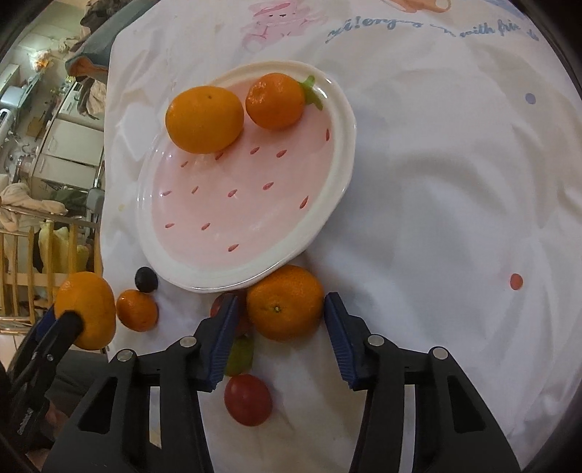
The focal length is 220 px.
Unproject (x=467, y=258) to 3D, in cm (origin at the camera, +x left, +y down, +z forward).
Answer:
(-9.7, 0.8, 8.7)

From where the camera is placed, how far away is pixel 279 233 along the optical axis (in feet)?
0.45

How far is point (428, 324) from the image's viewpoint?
9.2 cm

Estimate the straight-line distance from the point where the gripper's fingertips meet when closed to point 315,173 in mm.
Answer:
82

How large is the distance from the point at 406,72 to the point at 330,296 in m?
0.16

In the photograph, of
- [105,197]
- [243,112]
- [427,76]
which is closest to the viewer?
[427,76]

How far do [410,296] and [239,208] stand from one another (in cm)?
12.9

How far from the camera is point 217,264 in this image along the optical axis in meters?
0.15

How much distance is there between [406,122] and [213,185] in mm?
154

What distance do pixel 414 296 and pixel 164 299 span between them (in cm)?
19.8

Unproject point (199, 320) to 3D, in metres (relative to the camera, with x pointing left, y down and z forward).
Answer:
(0.066, 0.063, 0.165)

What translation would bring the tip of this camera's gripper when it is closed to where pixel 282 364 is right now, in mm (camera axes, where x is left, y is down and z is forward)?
(1, 43, 1)

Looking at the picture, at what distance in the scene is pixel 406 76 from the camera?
0.10 metres

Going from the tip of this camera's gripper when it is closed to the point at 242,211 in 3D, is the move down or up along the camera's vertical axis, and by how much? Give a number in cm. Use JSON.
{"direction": "up", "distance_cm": 5.9}

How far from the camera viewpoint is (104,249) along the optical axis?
0.767 feet

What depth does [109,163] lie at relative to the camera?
0.856 ft

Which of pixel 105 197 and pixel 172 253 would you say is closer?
pixel 172 253

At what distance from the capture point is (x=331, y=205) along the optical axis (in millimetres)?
111

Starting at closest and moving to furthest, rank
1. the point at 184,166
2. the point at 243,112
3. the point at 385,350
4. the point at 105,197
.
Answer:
the point at 385,350
the point at 243,112
the point at 184,166
the point at 105,197

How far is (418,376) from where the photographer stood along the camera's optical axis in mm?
62

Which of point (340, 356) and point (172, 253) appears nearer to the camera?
point (340, 356)

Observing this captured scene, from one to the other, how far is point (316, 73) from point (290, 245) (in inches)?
4.96

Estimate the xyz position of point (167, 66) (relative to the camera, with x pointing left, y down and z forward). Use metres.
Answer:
(0.185, -0.284, 0.241)

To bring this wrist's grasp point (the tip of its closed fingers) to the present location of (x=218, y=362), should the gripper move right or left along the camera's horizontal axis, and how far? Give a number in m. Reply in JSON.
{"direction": "left", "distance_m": 0.026}

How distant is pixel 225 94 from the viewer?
143 millimetres

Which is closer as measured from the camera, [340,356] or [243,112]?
[340,356]

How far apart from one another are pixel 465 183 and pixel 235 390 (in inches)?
7.34
